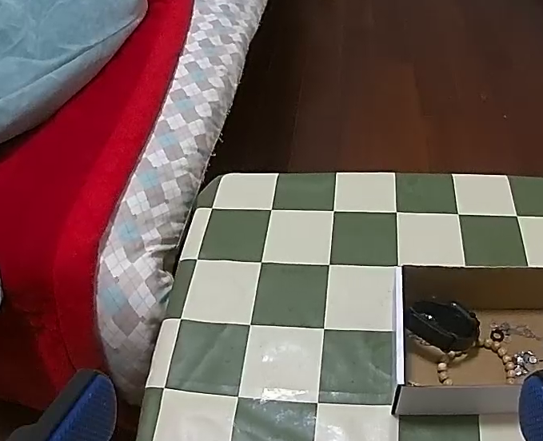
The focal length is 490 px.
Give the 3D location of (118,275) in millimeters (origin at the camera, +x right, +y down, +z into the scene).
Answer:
(-179, 63, 551)

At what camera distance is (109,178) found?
618mm

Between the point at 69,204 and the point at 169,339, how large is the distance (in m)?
0.22

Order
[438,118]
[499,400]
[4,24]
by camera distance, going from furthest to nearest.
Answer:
1. [438,118]
2. [4,24]
3. [499,400]

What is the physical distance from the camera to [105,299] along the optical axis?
541 millimetres

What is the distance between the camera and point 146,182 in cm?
64.5

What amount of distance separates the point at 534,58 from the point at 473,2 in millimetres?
522

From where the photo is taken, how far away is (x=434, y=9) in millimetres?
1906

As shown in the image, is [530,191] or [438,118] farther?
[438,118]

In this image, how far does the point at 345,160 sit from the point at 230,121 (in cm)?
39.8

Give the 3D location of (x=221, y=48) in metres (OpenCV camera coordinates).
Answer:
(-0.103, -0.337, 0.921)

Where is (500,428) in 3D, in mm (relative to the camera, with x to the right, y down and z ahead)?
(209, 194, 390)

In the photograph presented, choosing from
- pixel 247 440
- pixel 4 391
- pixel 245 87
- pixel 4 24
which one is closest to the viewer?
pixel 247 440

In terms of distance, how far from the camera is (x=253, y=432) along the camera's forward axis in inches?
16.72

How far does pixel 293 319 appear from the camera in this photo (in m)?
0.50

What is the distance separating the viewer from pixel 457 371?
0.43 metres

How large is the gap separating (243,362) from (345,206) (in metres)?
0.23

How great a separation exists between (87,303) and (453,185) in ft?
1.55

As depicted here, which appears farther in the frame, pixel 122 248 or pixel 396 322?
pixel 122 248

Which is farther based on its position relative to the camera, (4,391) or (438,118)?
(438,118)

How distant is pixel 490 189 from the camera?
0.58 m

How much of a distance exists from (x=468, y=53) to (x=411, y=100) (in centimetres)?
40.6

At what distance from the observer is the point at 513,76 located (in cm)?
152.3
